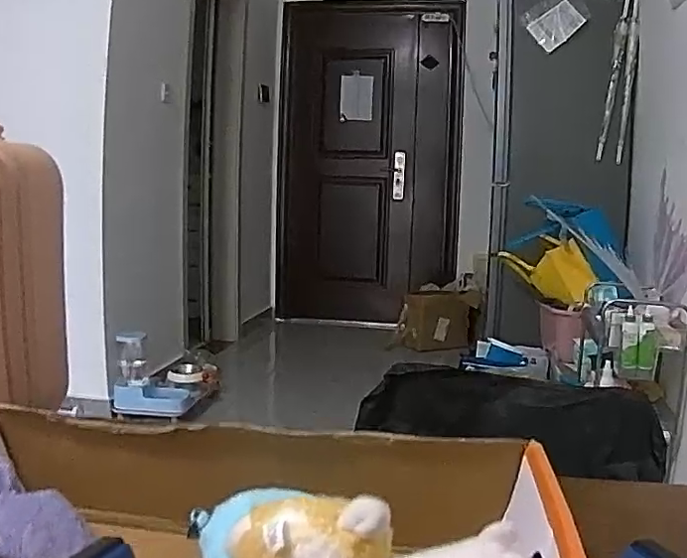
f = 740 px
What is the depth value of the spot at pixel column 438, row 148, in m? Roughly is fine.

4.6 metres.

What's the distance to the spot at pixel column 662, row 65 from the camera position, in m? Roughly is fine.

2.3 metres.

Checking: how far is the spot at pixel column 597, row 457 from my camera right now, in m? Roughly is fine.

1.1 metres.

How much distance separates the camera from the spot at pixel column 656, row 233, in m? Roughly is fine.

2.3 metres.

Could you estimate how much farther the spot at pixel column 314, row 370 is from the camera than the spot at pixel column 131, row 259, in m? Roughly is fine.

0.8 metres.

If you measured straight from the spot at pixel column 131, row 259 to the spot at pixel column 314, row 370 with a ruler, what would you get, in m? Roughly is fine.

1.2 metres.

